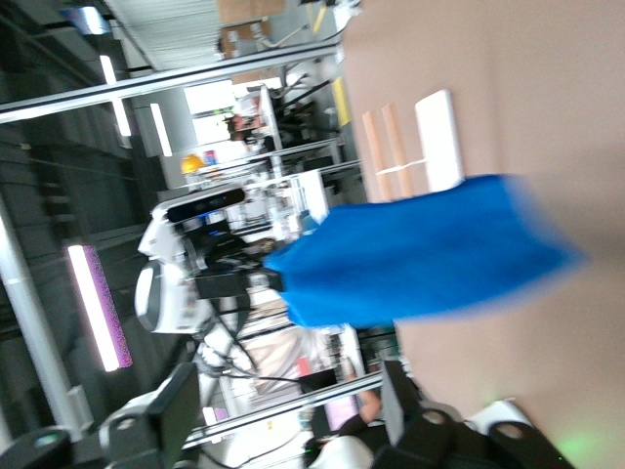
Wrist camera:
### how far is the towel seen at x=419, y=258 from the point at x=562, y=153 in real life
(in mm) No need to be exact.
~346 mm

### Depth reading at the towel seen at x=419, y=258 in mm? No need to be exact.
~276 mm

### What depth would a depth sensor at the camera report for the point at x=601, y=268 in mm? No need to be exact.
~470 mm

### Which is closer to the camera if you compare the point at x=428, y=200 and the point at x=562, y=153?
the point at x=428, y=200

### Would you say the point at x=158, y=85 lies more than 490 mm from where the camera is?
yep

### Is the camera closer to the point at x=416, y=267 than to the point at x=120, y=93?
yep

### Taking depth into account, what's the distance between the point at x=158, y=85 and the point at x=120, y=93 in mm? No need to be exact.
~107 mm

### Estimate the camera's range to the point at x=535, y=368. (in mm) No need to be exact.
~644 mm

